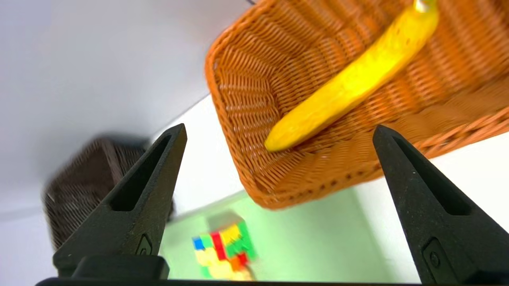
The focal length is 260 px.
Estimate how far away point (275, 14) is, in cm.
26.9
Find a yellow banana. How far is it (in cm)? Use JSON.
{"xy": [387, 56], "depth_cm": 23.5}
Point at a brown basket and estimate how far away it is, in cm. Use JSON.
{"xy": [294, 41], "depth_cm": 30.6}
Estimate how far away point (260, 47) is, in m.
0.306
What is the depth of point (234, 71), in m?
0.312
